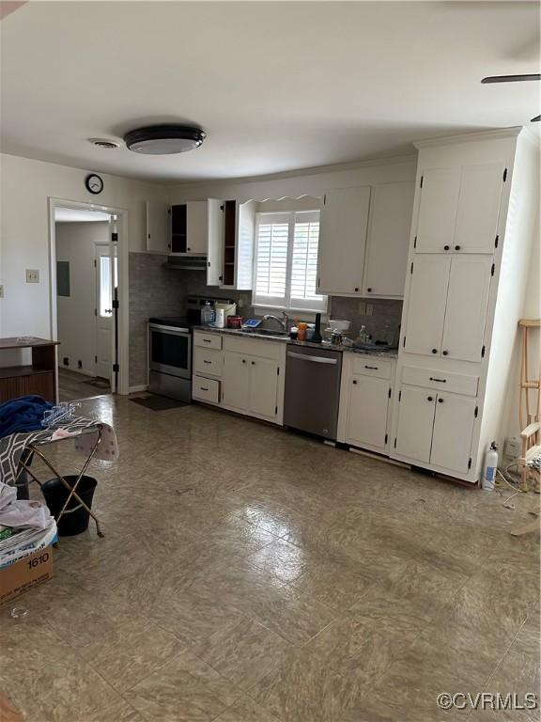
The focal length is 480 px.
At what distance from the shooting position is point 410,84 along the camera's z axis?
2.54 m

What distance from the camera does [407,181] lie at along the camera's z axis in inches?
159

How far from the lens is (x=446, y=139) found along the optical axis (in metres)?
3.50

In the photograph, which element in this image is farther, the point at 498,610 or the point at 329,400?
the point at 329,400

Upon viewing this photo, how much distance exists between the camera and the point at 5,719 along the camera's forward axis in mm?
1570

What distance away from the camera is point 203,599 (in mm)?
2305

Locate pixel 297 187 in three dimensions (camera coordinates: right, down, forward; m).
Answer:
(0.27, -1.77, 4.91)

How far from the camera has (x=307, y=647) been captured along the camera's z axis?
6.66 feet

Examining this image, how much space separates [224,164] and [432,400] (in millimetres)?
2916

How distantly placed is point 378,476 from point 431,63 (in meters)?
2.84

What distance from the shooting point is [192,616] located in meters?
2.19

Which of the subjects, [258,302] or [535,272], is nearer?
[535,272]

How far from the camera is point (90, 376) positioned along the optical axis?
276 inches

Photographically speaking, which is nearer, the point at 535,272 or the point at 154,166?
the point at 535,272

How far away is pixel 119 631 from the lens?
207 centimetres

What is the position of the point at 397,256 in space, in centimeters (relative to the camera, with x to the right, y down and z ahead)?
(110, -90, 413)

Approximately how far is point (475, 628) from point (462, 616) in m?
0.08

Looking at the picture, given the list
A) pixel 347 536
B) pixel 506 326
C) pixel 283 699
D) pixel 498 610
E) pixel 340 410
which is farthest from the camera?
pixel 340 410

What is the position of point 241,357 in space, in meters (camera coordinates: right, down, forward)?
(-0.31, -0.04, 5.12)

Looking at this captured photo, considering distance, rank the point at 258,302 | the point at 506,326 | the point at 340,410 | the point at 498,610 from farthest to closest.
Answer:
1. the point at 258,302
2. the point at 340,410
3. the point at 506,326
4. the point at 498,610

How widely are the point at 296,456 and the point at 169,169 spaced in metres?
3.18

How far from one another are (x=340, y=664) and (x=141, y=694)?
78 cm

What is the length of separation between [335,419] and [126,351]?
288 cm
